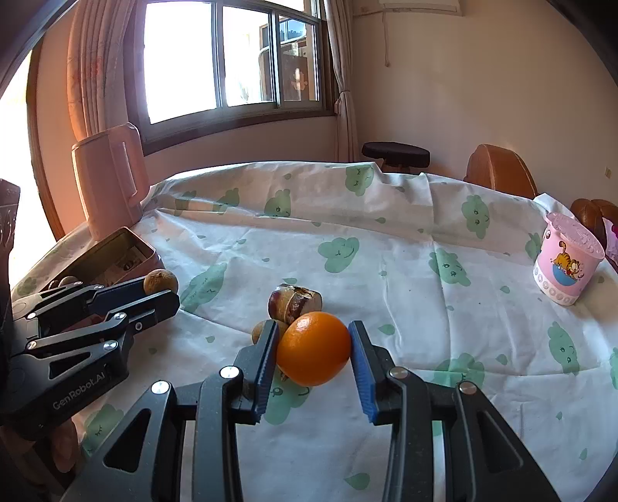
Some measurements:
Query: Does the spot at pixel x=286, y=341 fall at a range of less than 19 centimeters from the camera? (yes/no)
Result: yes
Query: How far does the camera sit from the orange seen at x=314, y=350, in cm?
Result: 10.0
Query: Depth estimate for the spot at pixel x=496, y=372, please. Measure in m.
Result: 0.125
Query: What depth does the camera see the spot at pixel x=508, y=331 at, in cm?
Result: 15.2
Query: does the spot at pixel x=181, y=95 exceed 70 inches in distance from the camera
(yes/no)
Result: no
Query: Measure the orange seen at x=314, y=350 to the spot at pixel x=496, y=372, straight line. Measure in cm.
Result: 14.9
